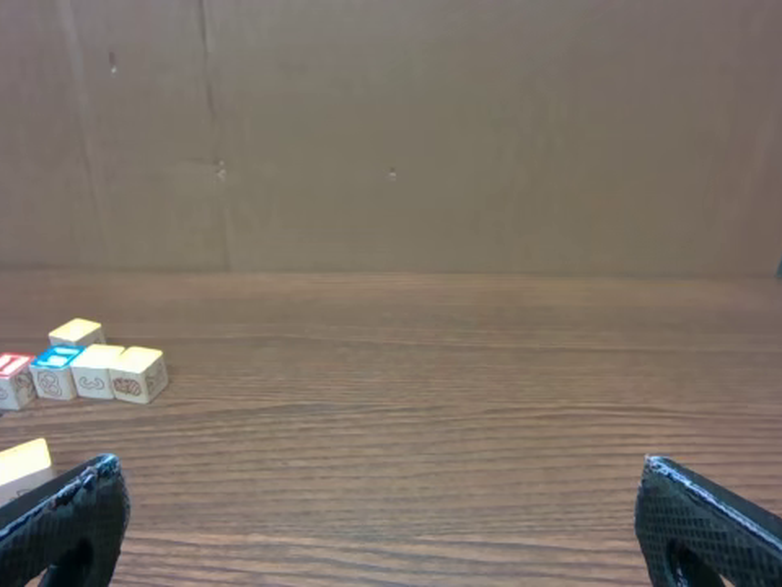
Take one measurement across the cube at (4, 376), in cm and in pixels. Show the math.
Real span ≈ 4.1 cm
Endpoints: (3, 354), (6, 408)
Span in pixels = √((6 - 3)² + (408 - 354)²) = 54 px
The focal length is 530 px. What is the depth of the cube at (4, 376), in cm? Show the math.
Distance = focal length × real span / span in pixels = 530 × 4.1 / 54 = 40.2 cm
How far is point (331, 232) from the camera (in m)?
0.618
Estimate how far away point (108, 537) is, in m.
0.089
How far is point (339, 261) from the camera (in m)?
0.634
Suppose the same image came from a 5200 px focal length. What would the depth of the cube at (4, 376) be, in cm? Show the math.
Distance = focal length × real span / span in pixels = 5200 × 4.1 / 54 = 394.8 cm
